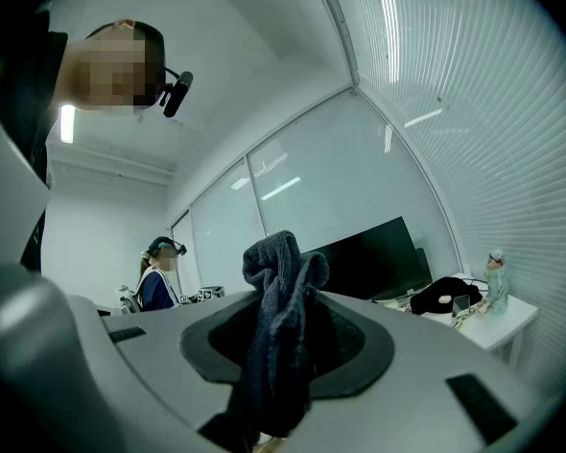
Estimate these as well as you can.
Is distance camera to the surface at (276, 197) smaller than 0.5 metres? True or false?
=> false
What distance is the surface at (219, 145) from the camera at in metres?
=> Approximately 1.65 metres.
Q: distance between the surface at (219, 145) and the surface at (173, 150) in metres?
=> Close to 1.26 metres.
Checking: how far is the surface at (176, 223) from my camera right now in metres?
=> Approximately 2.31 metres.
If you measured from the camera, would the surface at (168, 124) or the surface at (173, 150) be closer?
=> The surface at (168, 124), it seems.
Does the surface at (224, 122) fall at a range of less than 0.84 metres from the camera? True or false?
=> false
